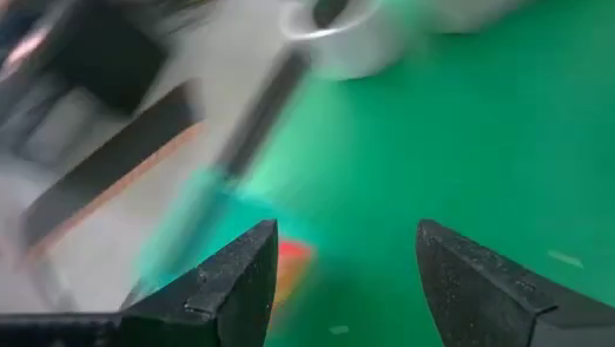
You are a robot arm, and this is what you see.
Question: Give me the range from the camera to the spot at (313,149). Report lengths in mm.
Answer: I'd say 428 mm.

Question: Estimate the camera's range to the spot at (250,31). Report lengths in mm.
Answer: About 2209 mm.

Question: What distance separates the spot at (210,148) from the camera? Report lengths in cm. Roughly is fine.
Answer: The depth is 190 cm.

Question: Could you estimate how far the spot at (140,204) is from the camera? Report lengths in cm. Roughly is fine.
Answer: That's 196 cm.

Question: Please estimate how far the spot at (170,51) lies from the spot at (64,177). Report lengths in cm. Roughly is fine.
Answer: roughly 108 cm

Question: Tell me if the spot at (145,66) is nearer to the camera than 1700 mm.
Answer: no

